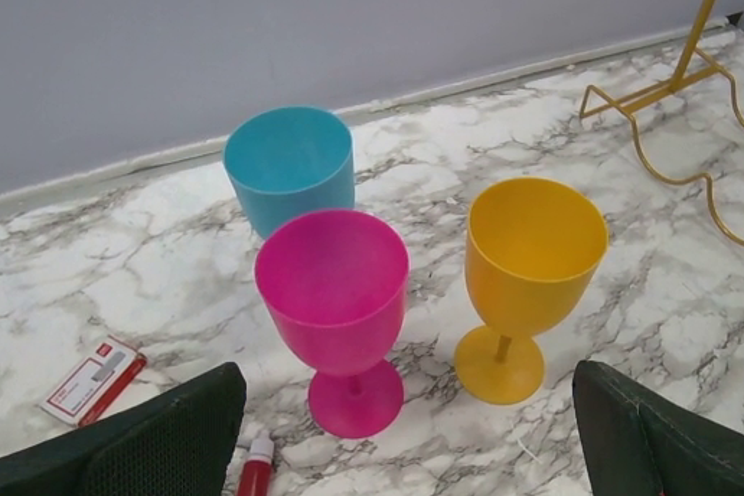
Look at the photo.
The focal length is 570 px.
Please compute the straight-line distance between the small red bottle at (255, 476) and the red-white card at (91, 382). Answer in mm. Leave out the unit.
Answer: 154
